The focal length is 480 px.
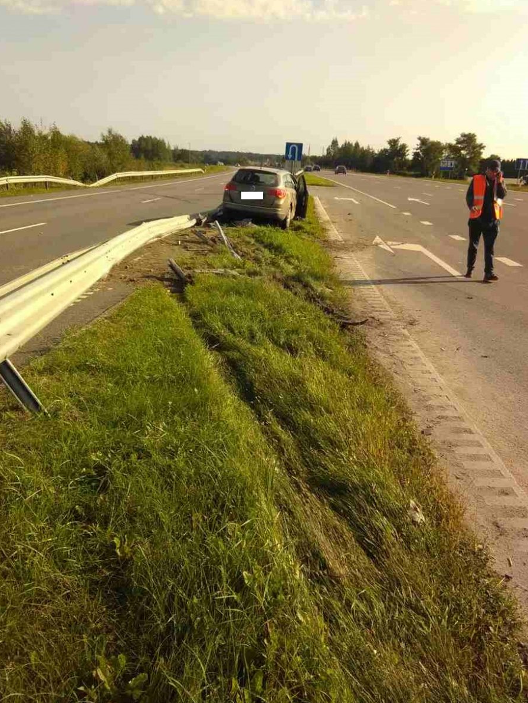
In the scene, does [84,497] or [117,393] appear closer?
[84,497]

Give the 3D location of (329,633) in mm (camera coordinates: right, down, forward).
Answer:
(245, 1056, 1768)

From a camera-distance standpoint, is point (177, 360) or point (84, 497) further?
point (177, 360)

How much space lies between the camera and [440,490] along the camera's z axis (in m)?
2.73

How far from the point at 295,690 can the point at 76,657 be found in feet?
2.46

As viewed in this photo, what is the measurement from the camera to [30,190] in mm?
23587

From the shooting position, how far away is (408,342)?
5583 millimetres

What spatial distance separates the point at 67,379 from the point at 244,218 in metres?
9.84

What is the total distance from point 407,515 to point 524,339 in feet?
13.6

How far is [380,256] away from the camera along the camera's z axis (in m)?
11.1

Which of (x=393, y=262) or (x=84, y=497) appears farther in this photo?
(x=393, y=262)

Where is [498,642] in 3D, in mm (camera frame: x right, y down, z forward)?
(921, 1144, 1857)

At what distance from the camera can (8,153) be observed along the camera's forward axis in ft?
92.6

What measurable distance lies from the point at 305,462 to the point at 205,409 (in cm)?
73

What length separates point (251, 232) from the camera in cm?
1090

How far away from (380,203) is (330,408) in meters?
24.1

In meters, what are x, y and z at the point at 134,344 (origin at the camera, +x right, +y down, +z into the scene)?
(-1.11, -0.06, 4.08)

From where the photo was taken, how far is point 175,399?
10.4ft

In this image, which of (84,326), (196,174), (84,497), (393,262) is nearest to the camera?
(84,497)

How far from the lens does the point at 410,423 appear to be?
3.55m

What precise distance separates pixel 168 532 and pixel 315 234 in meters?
11.8

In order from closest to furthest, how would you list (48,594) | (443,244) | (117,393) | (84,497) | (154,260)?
(48,594)
(84,497)
(117,393)
(154,260)
(443,244)

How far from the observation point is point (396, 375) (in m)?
4.60
